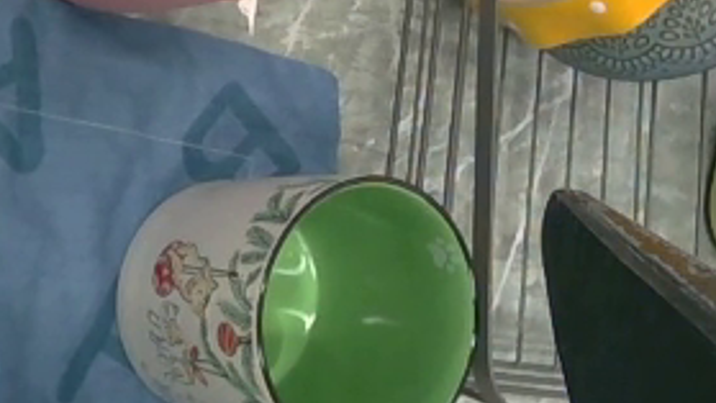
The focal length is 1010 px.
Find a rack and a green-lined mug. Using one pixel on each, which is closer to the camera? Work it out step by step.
Rack: pixel (542, 116), depth ≈ 59.0 cm
Green-lined mug: pixel (296, 311), depth ≈ 44.8 cm
Compare the depths: 44.8 < 59.0
Closer to the camera: green-lined mug
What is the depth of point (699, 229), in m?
0.671
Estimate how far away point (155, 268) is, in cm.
39.7
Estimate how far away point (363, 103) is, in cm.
51.0
